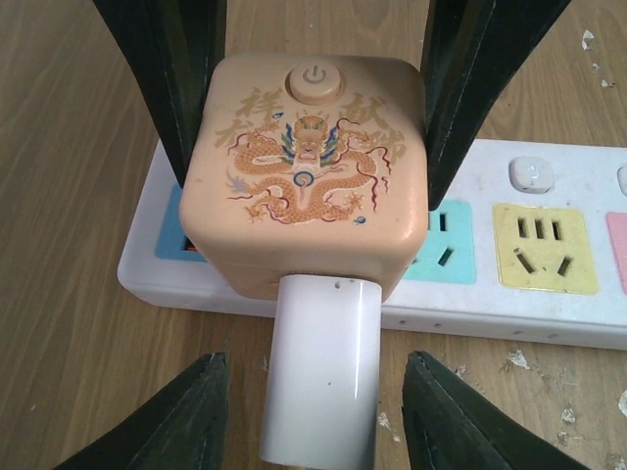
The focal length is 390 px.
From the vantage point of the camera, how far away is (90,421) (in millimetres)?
148

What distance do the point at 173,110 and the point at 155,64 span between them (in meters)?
0.010

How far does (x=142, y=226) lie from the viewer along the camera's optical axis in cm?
14.9

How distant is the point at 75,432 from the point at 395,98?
0.541 ft

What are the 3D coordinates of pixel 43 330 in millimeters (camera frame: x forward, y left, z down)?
(164, 116, 39)

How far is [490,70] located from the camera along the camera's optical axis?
7.5 cm

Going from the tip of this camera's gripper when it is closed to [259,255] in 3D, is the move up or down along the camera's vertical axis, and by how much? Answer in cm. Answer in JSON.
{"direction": "up", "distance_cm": 3.1}

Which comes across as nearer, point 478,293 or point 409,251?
point 409,251

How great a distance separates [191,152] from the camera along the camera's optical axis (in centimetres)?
9.5

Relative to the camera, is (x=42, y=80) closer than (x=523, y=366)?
No

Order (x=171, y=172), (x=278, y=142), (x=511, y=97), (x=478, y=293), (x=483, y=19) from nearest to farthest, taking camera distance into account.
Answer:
(x=483, y=19)
(x=278, y=142)
(x=478, y=293)
(x=171, y=172)
(x=511, y=97)

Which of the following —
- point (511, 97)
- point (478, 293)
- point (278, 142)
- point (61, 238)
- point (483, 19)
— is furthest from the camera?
point (511, 97)

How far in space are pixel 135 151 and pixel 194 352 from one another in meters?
0.111

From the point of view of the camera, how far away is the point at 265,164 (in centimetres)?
8.7

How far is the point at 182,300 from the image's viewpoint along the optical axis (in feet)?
0.478

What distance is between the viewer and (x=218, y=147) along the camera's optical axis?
0.090 metres

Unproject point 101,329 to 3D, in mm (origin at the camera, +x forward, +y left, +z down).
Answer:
(163, 90, 39)

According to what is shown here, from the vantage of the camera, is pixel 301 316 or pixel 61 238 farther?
pixel 61 238

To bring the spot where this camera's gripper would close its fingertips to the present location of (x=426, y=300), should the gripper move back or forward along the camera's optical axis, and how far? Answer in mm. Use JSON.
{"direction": "forward", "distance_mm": 38}

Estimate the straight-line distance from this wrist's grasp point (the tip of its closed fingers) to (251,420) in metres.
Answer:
0.067

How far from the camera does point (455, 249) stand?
0.460 ft

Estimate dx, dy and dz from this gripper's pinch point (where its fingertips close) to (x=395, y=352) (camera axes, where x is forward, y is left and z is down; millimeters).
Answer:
(60, -33, 12)

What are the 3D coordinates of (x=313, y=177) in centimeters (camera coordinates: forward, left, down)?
(8.5, 0.0, -1.4)

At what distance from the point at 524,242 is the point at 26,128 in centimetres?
25.4

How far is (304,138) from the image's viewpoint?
0.089 meters

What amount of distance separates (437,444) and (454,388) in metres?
0.014

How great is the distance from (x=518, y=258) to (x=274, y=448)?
4.22 inches
